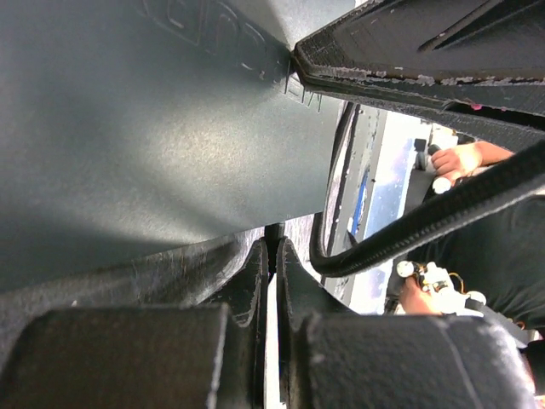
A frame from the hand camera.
The z-distance from the camera to pixel <133, 241> is 6 centimeters.
From where the picture was taken, pixel <382, 25> is about 10 centimeters away.
Pixel <203, 117> and pixel <479, 45> are 7 centimeters apart.
The depth of pixel <469, 292> is 80 centimeters.
As far as I can tell, pixel <393, 71> is 9 centimeters from the camera.
Straight-line distance, pixel <406, 87> to pixel <382, 25>: 2 centimeters.
Along the camera's viewing axis, pixel <406, 87> is 9 centimeters out.
Pixel <203, 117> appears at a camera distance of 8 centimeters.
